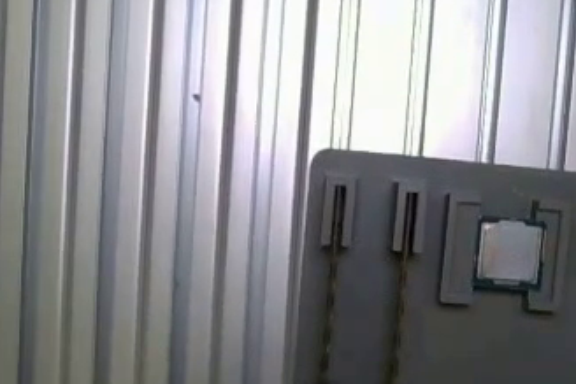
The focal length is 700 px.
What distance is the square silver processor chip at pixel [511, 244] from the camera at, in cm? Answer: I'd estimate 35.9cm.
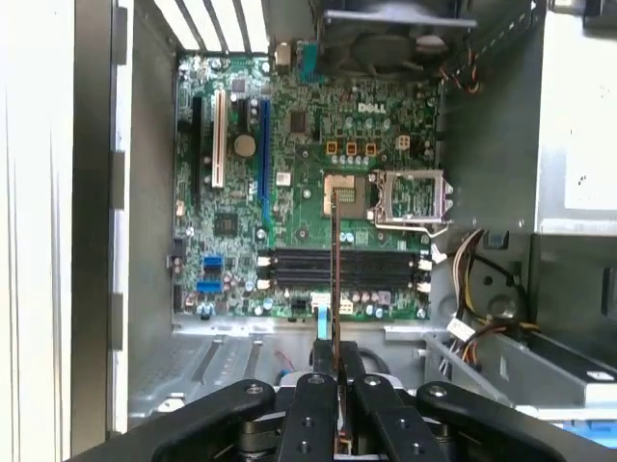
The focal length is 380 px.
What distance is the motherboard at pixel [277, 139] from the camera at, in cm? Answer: I'd estimate 35.8cm.
